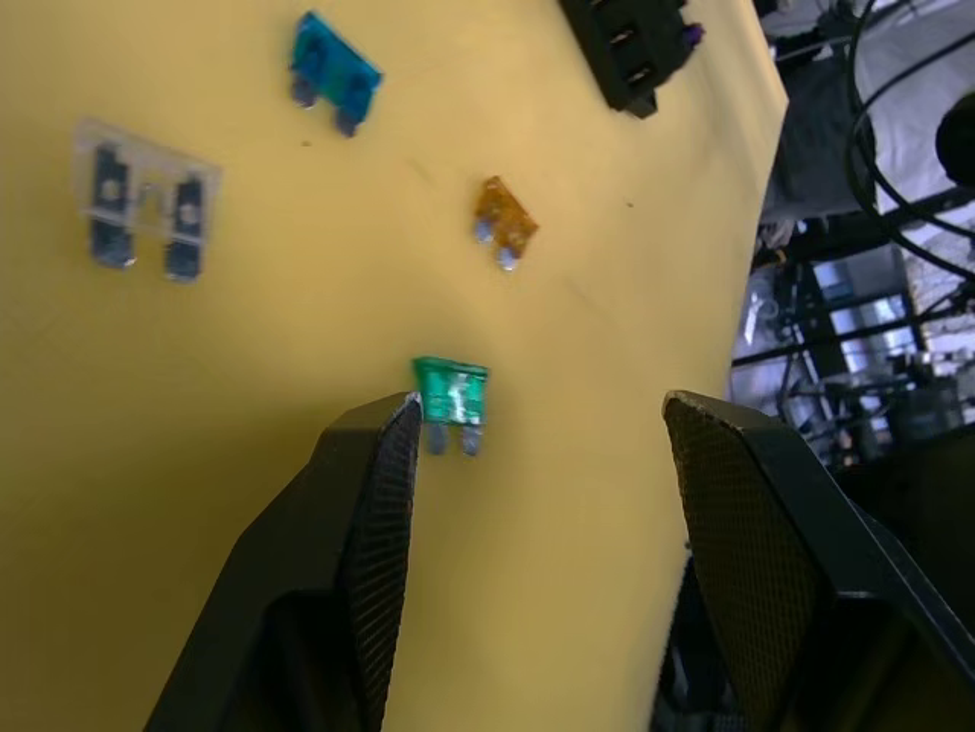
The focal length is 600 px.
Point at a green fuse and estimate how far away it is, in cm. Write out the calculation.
Pixel: (450, 392)
Endpoints: (446, 446), (450, 361)
Apparent span = sqrt((450 - 446)^2 + (446 - 361)^2) = 85 px
True span: about 1.8 cm
Depth = focal length * true span / apparent span = 600 * 1.8 / 85 = 12.7 cm
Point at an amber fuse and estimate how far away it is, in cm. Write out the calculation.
Pixel: (505, 220)
Endpoints: (478, 196), (523, 251)
Apparent span = sqrt((523 - 478)^2 + (251 - 196)^2) = 71 px
True span: about 1.8 cm
Depth = focal length * true span / apparent span = 600 * 1.8 / 71 = 15.2 cm
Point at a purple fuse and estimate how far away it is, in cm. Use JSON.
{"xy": [693, 34], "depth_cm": 23.2}
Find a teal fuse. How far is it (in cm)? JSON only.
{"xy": [335, 69], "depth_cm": 11.9}
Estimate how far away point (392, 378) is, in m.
0.112
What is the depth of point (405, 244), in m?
0.125
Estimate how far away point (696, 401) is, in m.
0.090
